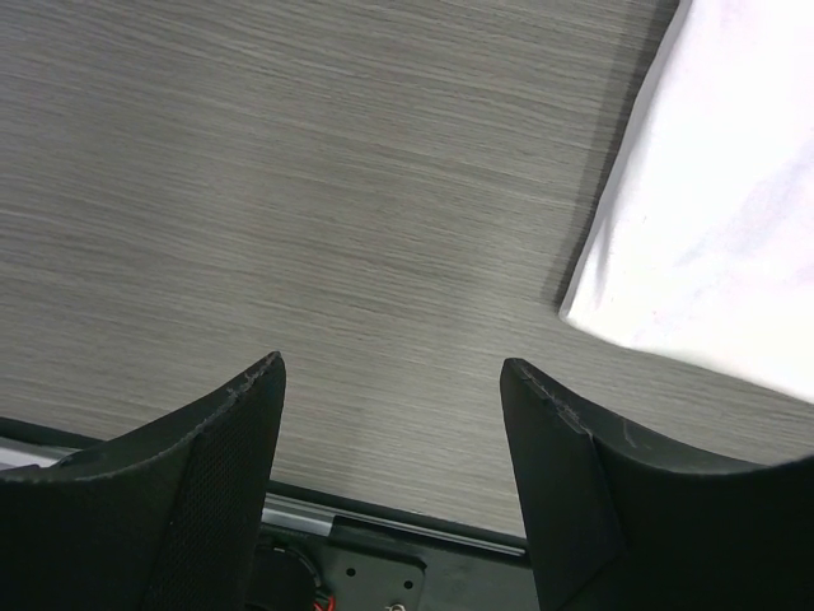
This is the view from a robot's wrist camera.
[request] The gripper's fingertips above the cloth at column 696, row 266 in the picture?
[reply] No.
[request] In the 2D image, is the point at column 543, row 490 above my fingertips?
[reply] No.
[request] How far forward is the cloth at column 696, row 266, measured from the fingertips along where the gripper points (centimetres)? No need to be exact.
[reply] About 13 centimetres.
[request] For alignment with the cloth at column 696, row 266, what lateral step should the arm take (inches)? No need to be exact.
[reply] 7 inches right, roughly.
